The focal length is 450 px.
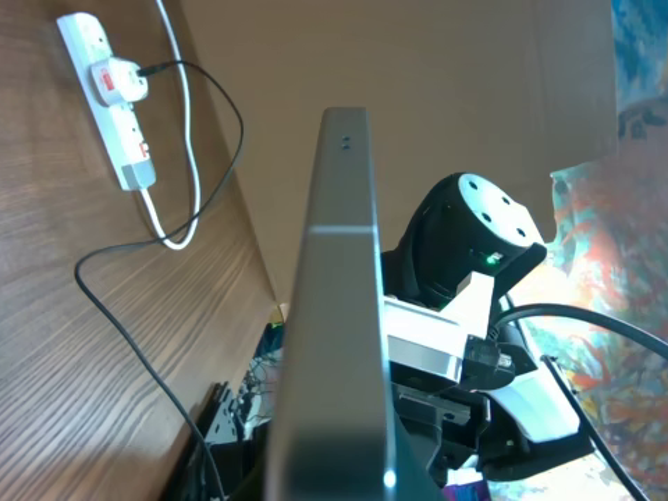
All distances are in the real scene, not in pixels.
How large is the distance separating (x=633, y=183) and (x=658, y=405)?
1636 millimetres

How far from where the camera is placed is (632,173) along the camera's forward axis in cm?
229.4

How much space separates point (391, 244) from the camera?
3.211 ft

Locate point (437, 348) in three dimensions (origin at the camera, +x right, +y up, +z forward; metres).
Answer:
(0.040, -0.037, 0.171)

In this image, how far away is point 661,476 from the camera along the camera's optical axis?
313.6 centimetres

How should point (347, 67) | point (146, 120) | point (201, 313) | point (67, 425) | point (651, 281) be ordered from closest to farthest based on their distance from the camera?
point (67, 425), point (146, 120), point (201, 313), point (347, 67), point (651, 281)

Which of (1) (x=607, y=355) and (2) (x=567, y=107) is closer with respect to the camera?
(2) (x=567, y=107)

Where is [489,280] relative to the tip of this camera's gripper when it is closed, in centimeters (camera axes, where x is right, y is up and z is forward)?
(6.7, 2.1, 10.3)

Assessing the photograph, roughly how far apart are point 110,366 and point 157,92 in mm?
432

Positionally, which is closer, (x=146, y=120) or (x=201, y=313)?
(x=146, y=120)

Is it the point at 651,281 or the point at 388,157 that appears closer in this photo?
the point at 388,157

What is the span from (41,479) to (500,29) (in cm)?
92.1

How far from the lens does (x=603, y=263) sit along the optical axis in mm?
2498

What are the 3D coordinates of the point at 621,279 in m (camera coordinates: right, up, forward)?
(1.644, -0.163, 2.523)

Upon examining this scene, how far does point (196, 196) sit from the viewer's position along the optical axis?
758mm

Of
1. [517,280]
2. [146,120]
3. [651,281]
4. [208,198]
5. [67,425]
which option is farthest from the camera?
[651,281]

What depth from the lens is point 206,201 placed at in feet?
2.616

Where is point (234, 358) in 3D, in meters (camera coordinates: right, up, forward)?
(-0.171, -0.186, 0.781)

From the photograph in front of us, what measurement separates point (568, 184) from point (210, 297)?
2.225 m

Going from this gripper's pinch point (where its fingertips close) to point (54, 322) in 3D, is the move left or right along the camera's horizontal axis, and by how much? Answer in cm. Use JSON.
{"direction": "left", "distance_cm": 25.7}

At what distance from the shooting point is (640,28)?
2055mm

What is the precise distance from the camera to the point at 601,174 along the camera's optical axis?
2322 mm

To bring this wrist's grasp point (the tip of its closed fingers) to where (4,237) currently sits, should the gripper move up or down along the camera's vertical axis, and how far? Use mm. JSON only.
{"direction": "up", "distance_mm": 45}

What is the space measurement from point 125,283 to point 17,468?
222 millimetres

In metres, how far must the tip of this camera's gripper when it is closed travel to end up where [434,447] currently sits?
0.128

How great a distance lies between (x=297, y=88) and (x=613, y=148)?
63.3cm

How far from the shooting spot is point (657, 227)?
7.827 feet
